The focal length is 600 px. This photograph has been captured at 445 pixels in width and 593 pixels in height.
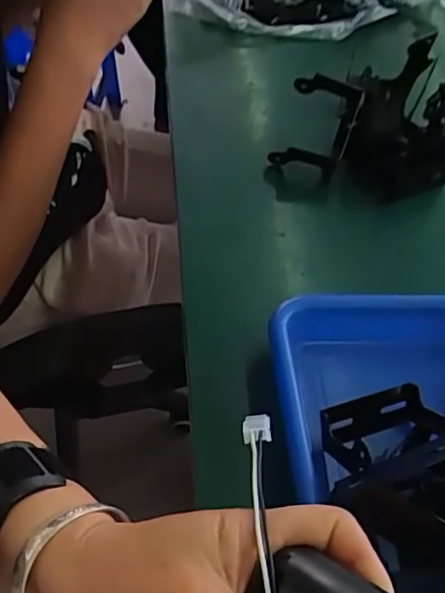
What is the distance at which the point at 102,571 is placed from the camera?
0.202 meters

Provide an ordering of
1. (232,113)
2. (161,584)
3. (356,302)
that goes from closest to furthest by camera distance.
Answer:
1. (161,584)
2. (356,302)
3. (232,113)

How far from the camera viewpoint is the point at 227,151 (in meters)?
0.584

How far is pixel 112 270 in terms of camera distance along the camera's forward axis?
2.344 feet

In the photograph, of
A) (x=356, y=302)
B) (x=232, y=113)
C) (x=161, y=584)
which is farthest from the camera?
(x=232, y=113)

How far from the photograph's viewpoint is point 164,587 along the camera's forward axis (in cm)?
18.9

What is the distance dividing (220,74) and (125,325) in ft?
0.817

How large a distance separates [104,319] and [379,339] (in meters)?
0.323

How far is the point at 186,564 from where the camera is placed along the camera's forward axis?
19.6 centimetres

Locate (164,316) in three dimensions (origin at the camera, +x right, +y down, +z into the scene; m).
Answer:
(-0.063, 0.025, 0.642)

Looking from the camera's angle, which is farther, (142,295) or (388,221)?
(142,295)

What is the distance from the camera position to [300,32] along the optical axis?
66.8 cm

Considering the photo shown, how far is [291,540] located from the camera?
0.214 m

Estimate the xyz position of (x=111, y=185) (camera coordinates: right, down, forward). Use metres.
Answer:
(-0.154, -0.142, 0.854)

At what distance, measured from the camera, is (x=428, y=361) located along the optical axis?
0.402m

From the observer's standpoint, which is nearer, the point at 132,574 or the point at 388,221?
the point at 132,574

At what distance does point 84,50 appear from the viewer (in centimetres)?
54.7

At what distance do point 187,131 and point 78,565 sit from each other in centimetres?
46.6

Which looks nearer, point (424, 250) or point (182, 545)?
point (182, 545)

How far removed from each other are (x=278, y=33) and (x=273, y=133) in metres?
0.151

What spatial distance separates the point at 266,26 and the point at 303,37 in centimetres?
3.9

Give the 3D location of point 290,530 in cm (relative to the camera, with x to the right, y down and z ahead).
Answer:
(2.6, 8.9, 21.7)

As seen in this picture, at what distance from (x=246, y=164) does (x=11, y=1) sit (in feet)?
1.281
